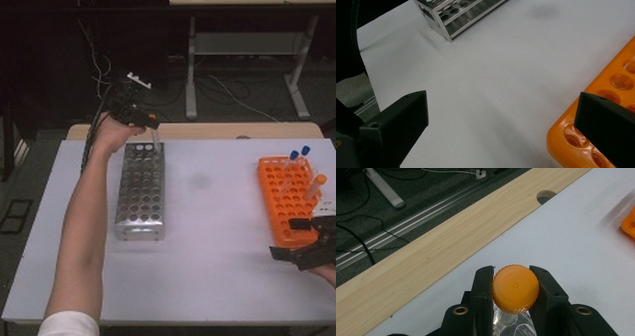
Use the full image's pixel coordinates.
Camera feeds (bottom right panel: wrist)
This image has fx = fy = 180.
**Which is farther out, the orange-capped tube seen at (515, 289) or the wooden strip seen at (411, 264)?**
the wooden strip

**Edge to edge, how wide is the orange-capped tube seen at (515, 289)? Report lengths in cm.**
2.1cm

